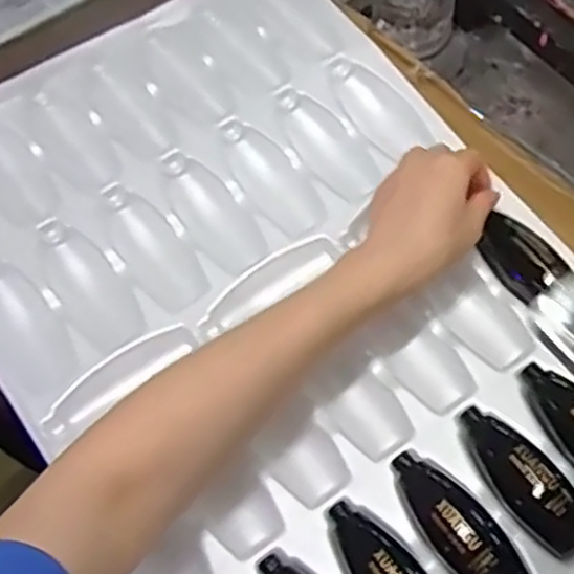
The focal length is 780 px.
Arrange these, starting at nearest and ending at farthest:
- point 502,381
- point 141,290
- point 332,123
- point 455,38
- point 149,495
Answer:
point 149,495 < point 502,381 < point 141,290 < point 332,123 < point 455,38

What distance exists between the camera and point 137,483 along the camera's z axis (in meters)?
0.383

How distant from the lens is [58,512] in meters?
0.365

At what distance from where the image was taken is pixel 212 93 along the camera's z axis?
62.7 cm

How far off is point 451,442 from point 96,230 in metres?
0.294

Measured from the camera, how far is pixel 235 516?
478 millimetres

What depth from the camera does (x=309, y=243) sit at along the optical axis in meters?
0.557

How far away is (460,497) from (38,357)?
291mm

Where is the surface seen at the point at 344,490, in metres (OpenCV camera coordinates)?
(0.035, 0.126, 0.469)

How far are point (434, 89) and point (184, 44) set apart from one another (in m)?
0.205

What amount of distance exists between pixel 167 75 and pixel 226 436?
1.123ft

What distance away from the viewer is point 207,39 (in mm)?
658

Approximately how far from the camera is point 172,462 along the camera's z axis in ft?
1.305

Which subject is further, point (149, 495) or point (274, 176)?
point (274, 176)

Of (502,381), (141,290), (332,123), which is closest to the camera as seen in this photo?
(502,381)

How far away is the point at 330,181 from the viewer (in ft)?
1.897

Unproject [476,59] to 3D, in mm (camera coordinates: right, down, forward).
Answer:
(160, -191, 661)

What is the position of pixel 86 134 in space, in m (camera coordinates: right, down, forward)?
(-0.149, -0.113, 0.615)

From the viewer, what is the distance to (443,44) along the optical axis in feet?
2.202

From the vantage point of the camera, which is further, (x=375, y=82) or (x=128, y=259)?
(x=375, y=82)

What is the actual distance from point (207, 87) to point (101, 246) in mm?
156

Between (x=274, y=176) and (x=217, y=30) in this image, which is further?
(x=217, y=30)
